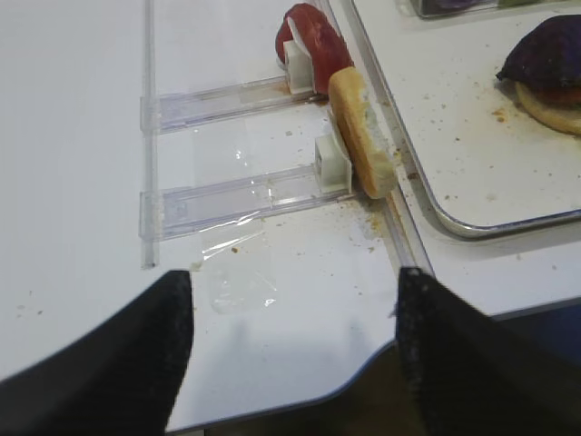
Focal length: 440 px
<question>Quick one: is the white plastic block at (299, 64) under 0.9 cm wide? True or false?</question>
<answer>False.</answer>
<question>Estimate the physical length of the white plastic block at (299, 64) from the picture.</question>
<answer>4.2 cm.</answer>
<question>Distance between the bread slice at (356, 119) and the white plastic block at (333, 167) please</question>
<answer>5.3 cm.</answer>
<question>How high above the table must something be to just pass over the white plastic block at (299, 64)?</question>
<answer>4.7 cm.</answer>
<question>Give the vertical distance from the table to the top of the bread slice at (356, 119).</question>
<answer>9.5 cm.</answer>
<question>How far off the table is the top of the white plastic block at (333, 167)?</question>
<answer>5.7 cm.</answer>
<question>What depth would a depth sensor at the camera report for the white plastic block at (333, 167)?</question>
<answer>29.8 cm.</answer>
